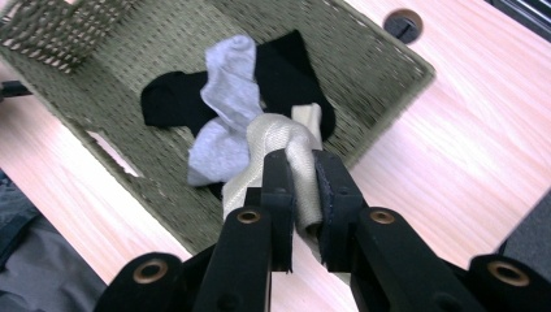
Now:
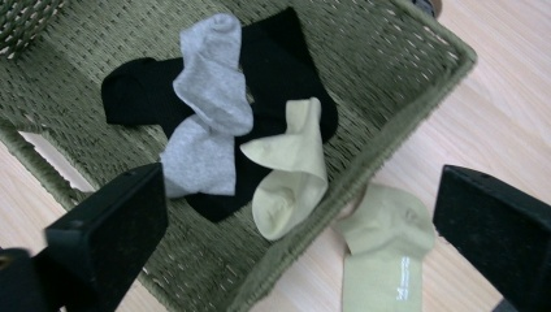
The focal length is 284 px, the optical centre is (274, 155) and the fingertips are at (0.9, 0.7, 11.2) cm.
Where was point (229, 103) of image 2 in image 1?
[245, 108]
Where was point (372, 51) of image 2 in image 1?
[362, 66]
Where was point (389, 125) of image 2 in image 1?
[376, 125]
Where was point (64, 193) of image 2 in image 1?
[122, 176]
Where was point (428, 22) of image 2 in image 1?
[398, 46]
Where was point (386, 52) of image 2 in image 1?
[372, 67]
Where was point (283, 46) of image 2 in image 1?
[290, 61]
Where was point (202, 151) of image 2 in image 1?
[223, 147]
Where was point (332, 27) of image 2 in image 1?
[329, 46]
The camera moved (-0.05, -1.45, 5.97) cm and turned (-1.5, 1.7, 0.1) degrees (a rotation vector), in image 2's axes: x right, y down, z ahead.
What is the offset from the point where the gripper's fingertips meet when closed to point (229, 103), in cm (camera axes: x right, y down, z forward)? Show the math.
In image 1: (245, 108)
Lens distortion: small
With the camera's turn undone = (245, 108) rotated by (1.5, -1.7, -0.1) degrees = (236, 100)
Disparity in x = 236 - 229 = 7 px, too small to triangulate
Estimated depth: about 28.4 cm
Right of the camera = (x - centre x) * depth / focal length = (229 - 274) * 28.4 / 284 = -4.5 cm
Down from the camera = (y - centre y) * depth / focal length = (103 - 155) * 28.4 / 284 = -5.2 cm
From the fingertips = (right, down, depth) - fingertips = (-4.5, -5.2, 28.4) - (0.9, 0.7, 11.2) = (-5.4, -5.9, 17.2) cm
If I closed now, would that point be between the fingertips? no
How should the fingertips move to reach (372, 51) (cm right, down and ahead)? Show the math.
In image 1: (362, 66)
Lens distortion: small
With the camera's turn undone = (362, 66) rotated by (1.5, -1.7, -0.1) degrees = (353, 58)
Disparity in x = 353 - 372 = -19 px
Pixels from centre = 353 - 274 = 79 px
Depth = (focal length * move right - pixels from centre * move ahead) / disparity = (284 * (-0.05) - 79 * 5.97) / (-19) = (-14.2 - 471.63) / (-19) = -485.83 / (-19) = 25.6 cm
Right of the camera = (x - centre x) * depth / focal length = (372 - 274) * 25.6 / 284 = 8.8 cm
Down from the camera = (y - centre y) * depth / focal length = (51 - 155) * 25.6 / 284 = -9.4 cm
From the fingertips = (right, down, depth) - fingertips = (8.8, -9.4, 25.6) - (0.9, 0.7, 11.2) = (7.9, -10.1, 14.4) cm
If I closed now, would that point be between the fingertips? no
